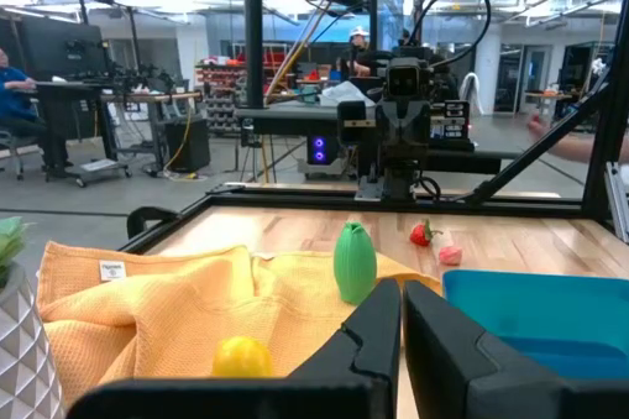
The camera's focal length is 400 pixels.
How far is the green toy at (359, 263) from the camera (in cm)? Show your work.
Real size ≈ 4.7 cm
Endpoints: (334, 263), (376, 263)
Apparent size = 376 - 334 = 42 px
Distance = focal length * real size / apparent size = 400 * 4.7 / 42 = 44.8 cm
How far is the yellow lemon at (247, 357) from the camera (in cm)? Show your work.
Real size ≈ 4.7 cm
Endpoints: (214, 357), (271, 357)
Apparent size = 271 - 214 = 57 px
Distance = focal length * real size / apparent size = 400 * 4.7 / 57 = 33.0 cm
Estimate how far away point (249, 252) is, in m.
0.518
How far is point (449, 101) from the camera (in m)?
0.583
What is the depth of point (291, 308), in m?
0.428
